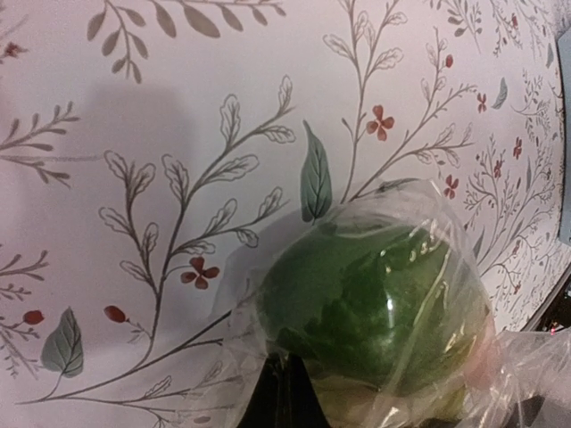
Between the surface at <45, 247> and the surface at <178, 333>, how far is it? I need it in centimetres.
5.5
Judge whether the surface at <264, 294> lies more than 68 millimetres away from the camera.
Yes.
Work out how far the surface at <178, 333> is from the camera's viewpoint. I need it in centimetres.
10.0
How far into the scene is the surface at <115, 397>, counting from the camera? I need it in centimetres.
9.5
